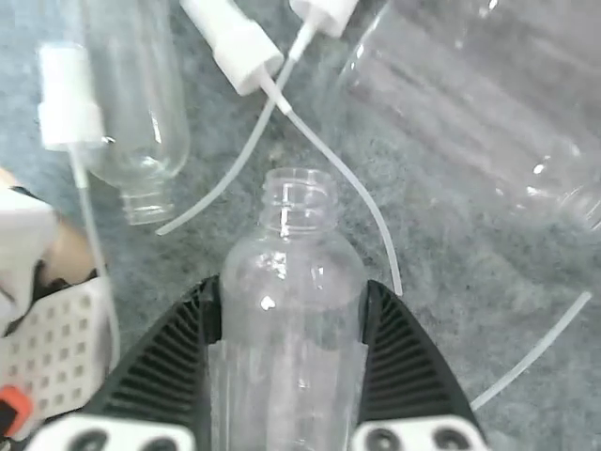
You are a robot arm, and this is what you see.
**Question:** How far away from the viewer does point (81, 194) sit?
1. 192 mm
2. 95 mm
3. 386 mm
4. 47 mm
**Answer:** 1

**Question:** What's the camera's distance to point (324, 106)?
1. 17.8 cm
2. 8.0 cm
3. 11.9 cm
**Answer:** 1

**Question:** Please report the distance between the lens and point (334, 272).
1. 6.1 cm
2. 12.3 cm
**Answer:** 2

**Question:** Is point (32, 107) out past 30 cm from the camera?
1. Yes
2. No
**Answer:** 2

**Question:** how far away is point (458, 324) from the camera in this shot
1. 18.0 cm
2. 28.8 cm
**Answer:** 1

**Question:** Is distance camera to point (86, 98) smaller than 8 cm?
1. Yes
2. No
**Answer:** 2

